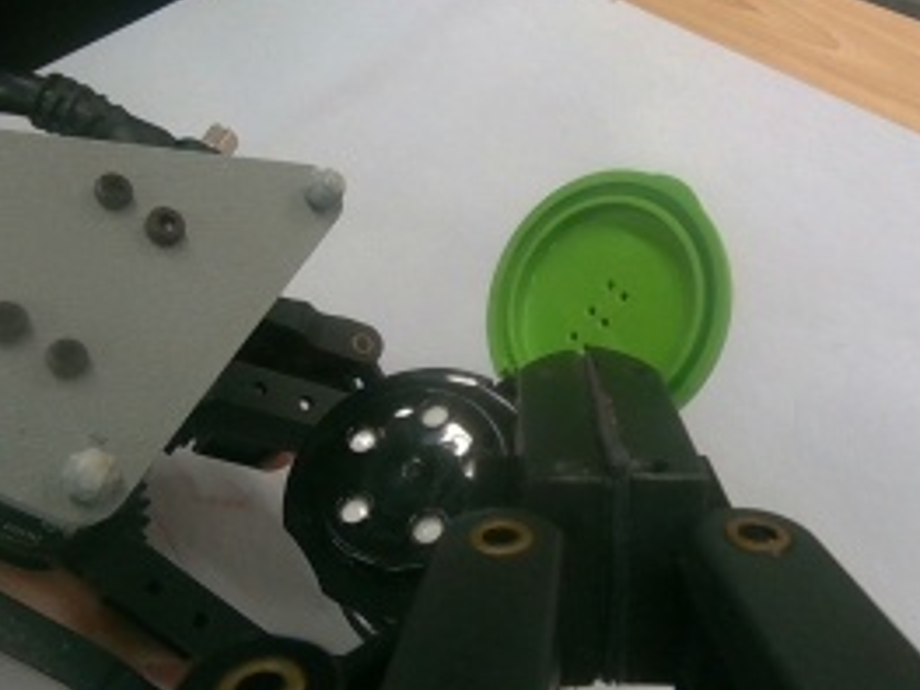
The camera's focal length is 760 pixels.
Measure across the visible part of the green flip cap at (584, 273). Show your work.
True size ≈ 3.6 cm
Opposite edges: (502, 259), (729, 300)
Size in the image = sqrt((729 - 502)^2 + (300 - 259)^2) = 231 px
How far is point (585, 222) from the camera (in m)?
0.120
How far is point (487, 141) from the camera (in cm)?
31.7
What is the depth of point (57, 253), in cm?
8.6
